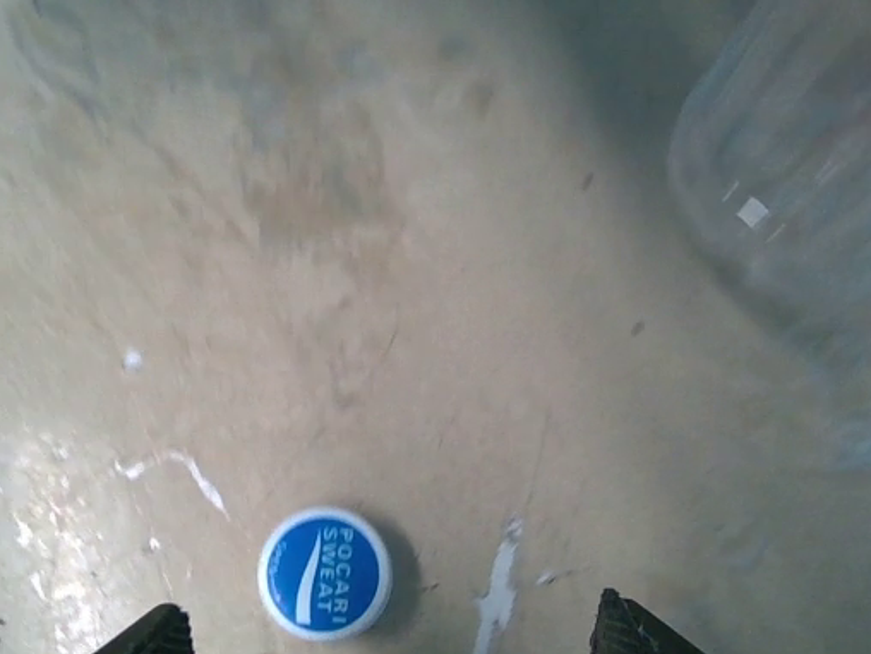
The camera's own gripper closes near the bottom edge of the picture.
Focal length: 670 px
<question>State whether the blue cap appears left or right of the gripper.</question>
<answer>Left.</answer>
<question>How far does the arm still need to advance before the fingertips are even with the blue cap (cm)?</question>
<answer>About 4.3 cm.</answer>
